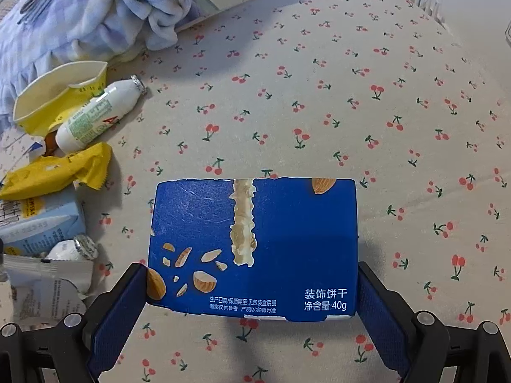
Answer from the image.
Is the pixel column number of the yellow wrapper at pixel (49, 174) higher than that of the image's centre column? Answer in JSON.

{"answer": "no"}

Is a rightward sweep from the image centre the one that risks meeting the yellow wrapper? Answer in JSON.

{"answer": "no"}

